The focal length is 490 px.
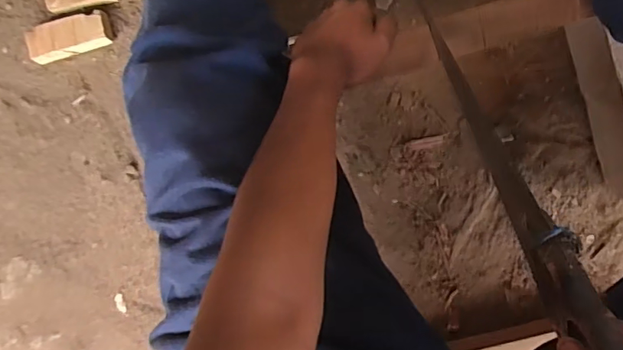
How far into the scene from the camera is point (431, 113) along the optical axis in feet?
2.056

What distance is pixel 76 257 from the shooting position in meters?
0.700

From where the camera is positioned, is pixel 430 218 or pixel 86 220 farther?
pixel 86 220

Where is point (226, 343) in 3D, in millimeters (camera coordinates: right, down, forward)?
(-39, 82, 250)

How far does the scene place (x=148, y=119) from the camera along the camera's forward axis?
15.05 inches

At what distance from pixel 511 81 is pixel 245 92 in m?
0.381

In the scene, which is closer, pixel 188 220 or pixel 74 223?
pixel 188 220

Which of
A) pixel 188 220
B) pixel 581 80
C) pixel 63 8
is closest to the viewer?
pixel 188 220

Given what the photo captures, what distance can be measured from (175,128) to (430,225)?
0.368m

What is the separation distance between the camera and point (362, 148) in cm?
63.5

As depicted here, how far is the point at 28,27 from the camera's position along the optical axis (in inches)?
27.30

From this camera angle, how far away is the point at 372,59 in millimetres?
453

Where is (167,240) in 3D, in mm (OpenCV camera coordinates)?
(-104, 48, 390)

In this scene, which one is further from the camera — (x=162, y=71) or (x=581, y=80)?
(x=581, y=80)

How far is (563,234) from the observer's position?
287 mm

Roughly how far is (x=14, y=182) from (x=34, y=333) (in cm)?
19.9

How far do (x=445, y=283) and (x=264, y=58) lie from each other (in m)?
0.370

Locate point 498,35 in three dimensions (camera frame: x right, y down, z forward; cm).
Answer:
(19.1, -14.2, 46.5)

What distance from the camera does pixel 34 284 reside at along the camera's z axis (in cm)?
70.8

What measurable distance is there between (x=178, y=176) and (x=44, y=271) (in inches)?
16.82

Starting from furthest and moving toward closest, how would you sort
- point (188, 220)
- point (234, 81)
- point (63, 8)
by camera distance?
1. point (63, 8)
2. point (234, 81)
3. point (188, 220)

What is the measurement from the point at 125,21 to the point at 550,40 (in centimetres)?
57.4

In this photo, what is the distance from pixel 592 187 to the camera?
593 millimetres
